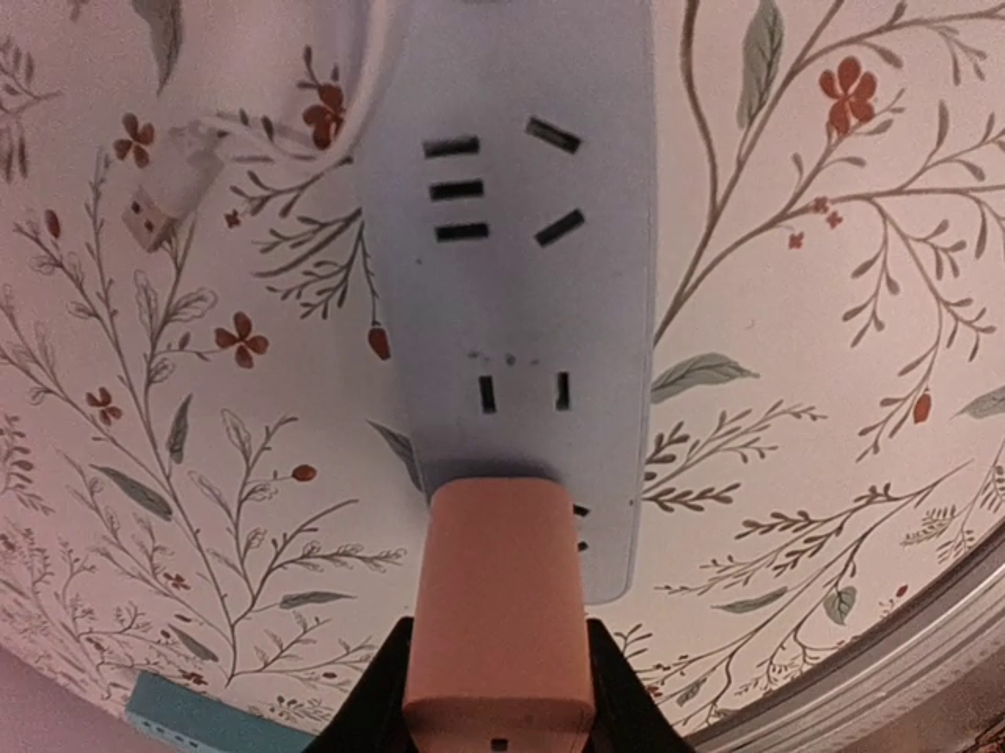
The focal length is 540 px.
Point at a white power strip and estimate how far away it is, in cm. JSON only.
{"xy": [507, 156], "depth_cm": 7.0}
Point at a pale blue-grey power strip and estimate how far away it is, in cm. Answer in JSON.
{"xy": [179, 717], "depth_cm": 22.7}
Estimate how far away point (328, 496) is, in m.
0.145
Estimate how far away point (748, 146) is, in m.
0.092
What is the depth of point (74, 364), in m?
0.126
